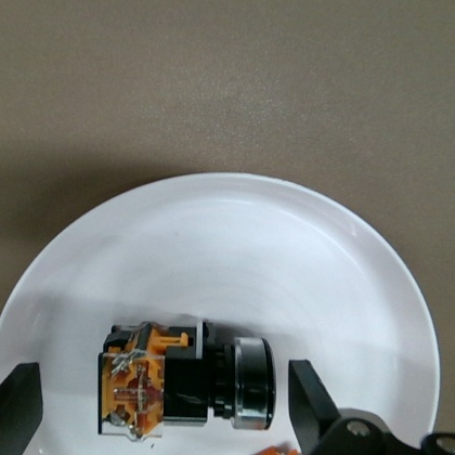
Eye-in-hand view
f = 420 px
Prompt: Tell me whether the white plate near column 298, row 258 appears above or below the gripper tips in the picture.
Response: Above.

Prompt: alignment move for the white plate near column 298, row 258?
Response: Right 0.056m, then up 0.040m.

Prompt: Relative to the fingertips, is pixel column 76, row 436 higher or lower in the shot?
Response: Lower.

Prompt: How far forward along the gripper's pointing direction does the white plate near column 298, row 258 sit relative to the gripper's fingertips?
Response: Roughly 0.017m.

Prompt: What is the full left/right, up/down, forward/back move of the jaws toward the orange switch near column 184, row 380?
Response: Right 0.008m, then down 0.002m, then back 0.006m.

